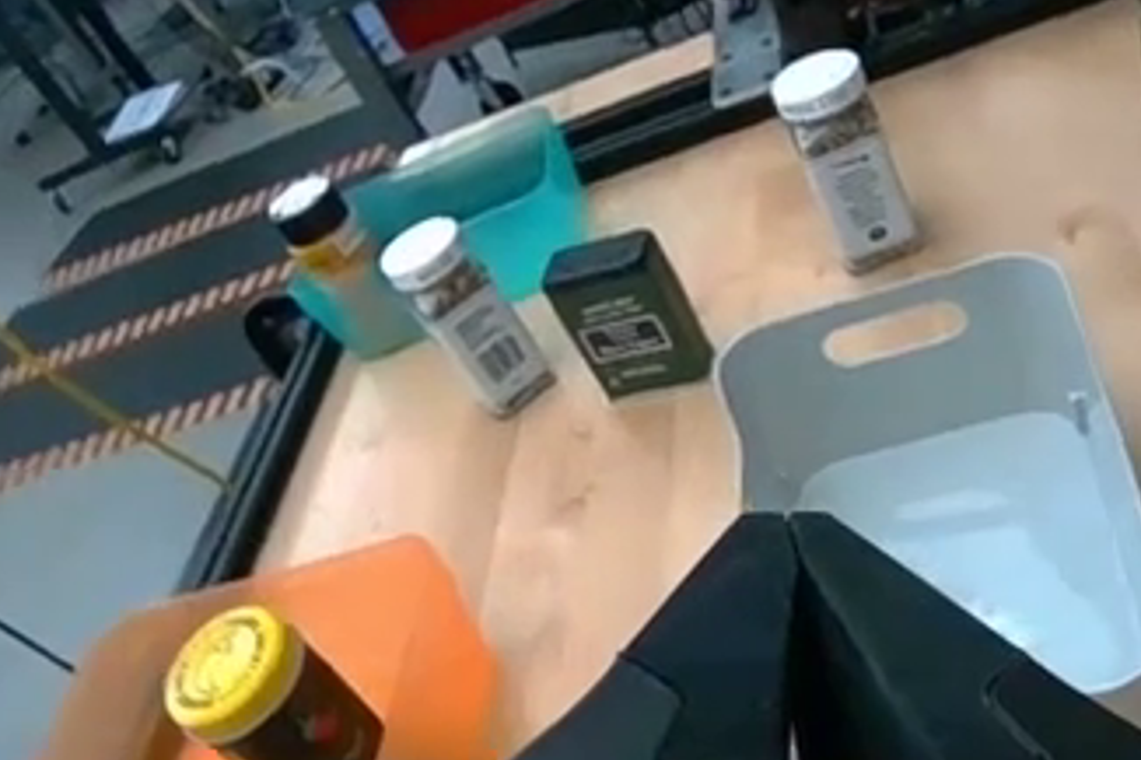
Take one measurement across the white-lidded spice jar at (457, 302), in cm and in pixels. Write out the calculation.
Real size ≈ 11.4 cm
Edge pixels: (408, 229), (524, 403)
Size in the image = √((524 - 408)² + (403 - 229)²) = 209 px
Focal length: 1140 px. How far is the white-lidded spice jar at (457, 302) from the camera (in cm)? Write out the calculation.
Depth = focal length · real size / size in the image = 1140 · 11.4 / 209 = 62.2 cm
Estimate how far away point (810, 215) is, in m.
0.659
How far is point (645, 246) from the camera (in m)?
0.549
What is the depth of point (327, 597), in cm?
49.9
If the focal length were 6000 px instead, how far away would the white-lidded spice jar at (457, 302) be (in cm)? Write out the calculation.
Depth = focal length · real size / size in the image = 6000 · 11.4 / 209 = 327.3 cm
